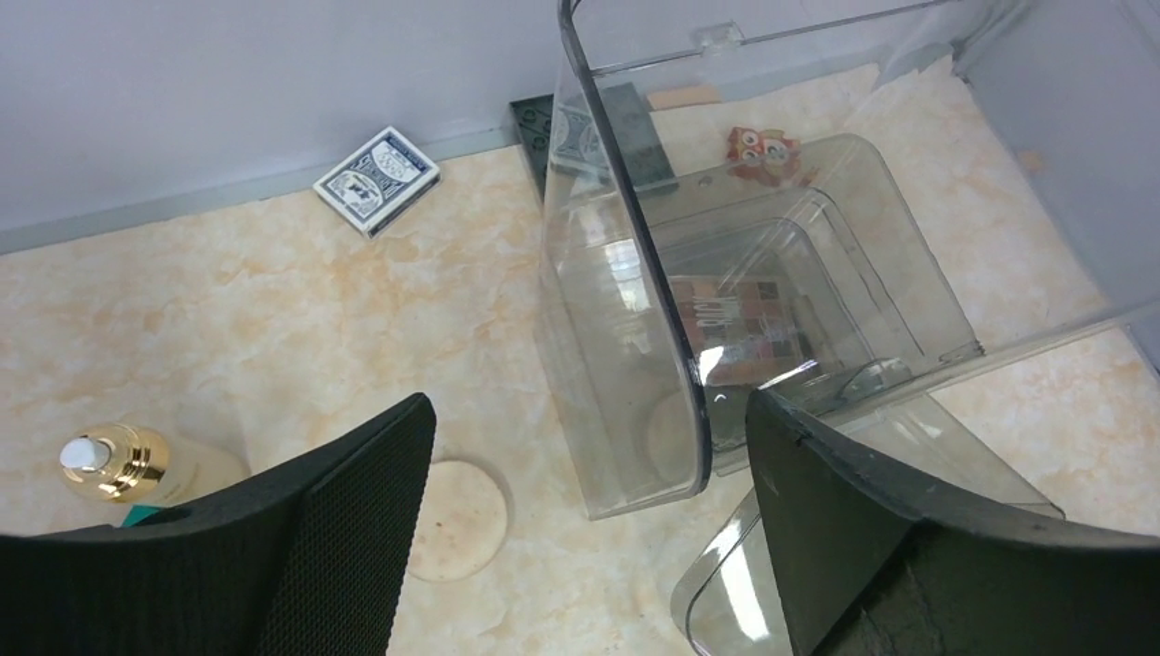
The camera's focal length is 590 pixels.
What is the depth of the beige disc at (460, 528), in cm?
41.2
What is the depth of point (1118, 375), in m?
0.555
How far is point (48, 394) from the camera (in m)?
0.443
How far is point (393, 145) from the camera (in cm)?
52.8
